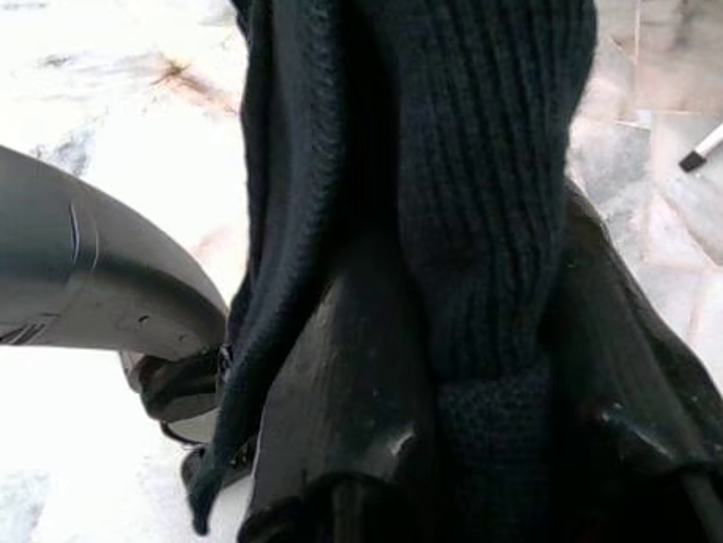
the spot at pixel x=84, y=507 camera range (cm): 82.9
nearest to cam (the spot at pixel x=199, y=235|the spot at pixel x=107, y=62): spot at pixel x=199, y=235
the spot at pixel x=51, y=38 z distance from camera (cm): 118.3
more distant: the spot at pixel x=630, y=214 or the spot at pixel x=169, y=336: spot at pixel x=630, y=214
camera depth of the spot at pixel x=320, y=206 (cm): 7.1
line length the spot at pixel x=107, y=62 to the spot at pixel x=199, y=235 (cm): 41.1
